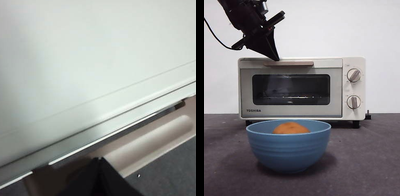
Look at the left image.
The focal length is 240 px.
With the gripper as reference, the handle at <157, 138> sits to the right.
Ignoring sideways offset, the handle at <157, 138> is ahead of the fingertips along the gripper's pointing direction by 3.3 centimeters.
